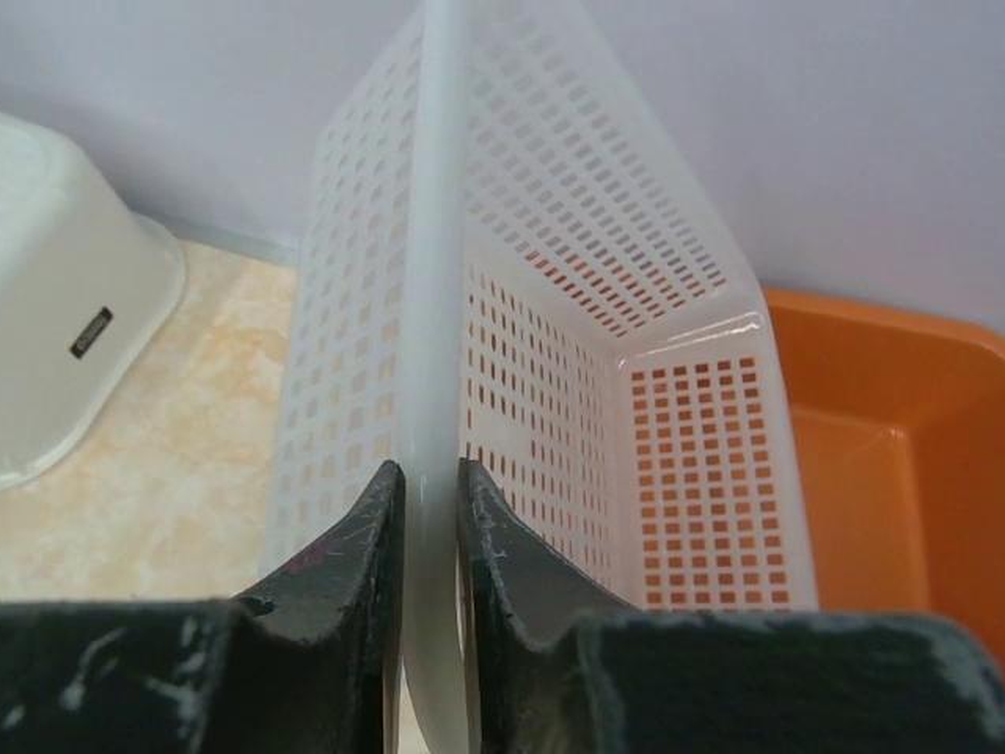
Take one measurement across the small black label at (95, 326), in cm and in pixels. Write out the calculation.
True span: about 4.3 cm
Edge pixels: (74, 354), (109, 309)
Span in the image = sqrt((109 - 74)^2 + (354 - 309)^2) = 57 px
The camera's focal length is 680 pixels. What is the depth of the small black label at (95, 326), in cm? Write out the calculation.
Distance = focal length * true span / span in the image = 680 * 4.3 / 57 = 51.3 cm
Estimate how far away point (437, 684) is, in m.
0.12
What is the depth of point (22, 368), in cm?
48.4
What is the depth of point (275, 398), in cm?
56.2
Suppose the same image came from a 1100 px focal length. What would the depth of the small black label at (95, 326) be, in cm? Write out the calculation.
Distance = focal length * true span / span in the image = 1100 * 4.3 / 57 = 83.0 cm
